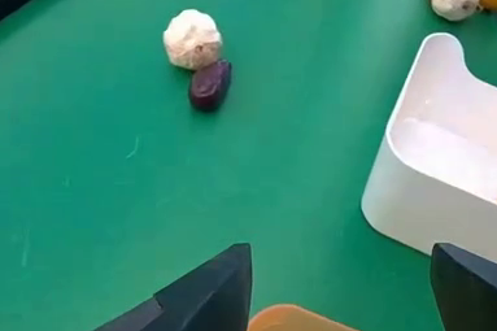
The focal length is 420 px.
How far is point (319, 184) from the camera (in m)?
0.309
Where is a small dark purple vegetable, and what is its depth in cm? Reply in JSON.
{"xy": [213, 77], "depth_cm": 32.2}
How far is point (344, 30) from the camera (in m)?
0.416
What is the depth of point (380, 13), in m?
0.444
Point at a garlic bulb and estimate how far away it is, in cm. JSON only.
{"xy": [192, 42], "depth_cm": 32.2}
